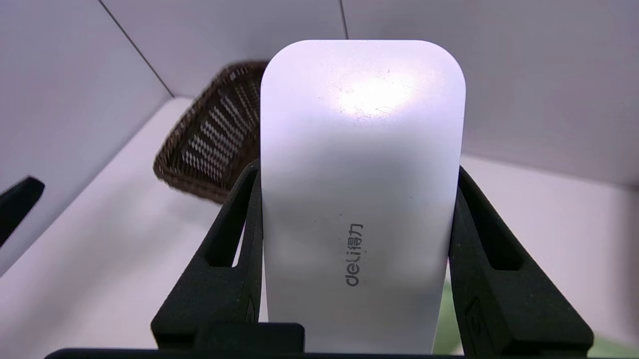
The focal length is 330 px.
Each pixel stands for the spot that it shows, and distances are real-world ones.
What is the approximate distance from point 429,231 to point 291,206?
0.158ft

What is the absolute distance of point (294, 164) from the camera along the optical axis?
0.111 meters

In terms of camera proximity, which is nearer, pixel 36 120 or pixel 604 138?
pixel 604 138

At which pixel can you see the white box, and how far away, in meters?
(363, 189), 0.109 meters

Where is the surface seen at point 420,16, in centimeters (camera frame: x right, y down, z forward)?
(9.0, -15.3, 29.5)

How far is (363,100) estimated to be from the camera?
0.104 metres

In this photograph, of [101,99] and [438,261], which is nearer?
[438,261]

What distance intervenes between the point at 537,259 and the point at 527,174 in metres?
0.110

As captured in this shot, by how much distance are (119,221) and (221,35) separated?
0.315m

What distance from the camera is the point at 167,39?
1.686 ft

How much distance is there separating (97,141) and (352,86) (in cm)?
60.9

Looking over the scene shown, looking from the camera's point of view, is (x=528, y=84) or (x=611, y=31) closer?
(x=611, y=31)

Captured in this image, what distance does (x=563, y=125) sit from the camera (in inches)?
12.72

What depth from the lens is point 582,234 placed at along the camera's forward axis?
0.334 meters

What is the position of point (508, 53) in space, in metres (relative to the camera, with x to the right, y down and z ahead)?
(0.166, -0.116, 0.288)

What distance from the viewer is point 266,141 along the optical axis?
11.1 cm

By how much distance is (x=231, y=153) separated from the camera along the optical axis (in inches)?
19.20

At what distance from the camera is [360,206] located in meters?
0.110
